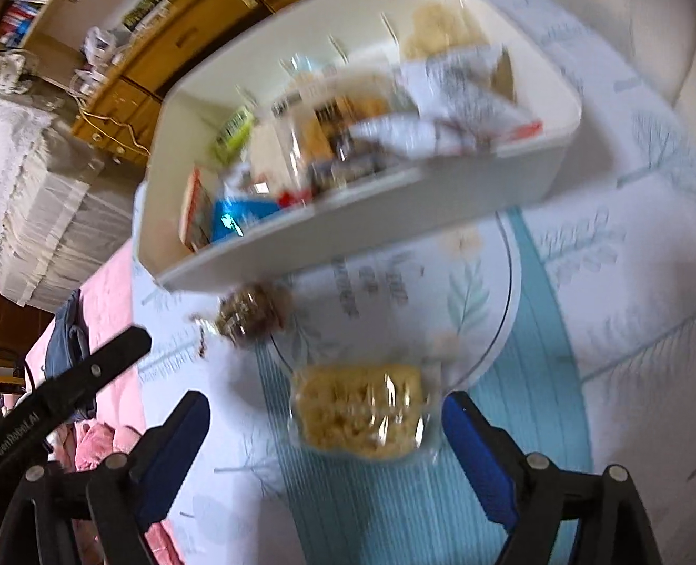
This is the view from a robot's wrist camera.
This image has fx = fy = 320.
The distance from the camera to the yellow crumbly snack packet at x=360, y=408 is 18.5 centimetres.
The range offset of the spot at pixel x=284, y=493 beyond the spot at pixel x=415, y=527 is 4.6 centimetres.
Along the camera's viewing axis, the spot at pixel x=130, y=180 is 113.6 centimetres out.
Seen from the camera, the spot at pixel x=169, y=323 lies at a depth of 31.8 centimetres.
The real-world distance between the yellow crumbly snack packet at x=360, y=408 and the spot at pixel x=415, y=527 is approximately 10.1 centimetres.
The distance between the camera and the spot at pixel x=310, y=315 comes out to 24.3 centimetres.
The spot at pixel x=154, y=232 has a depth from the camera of 24.4 centimetres.
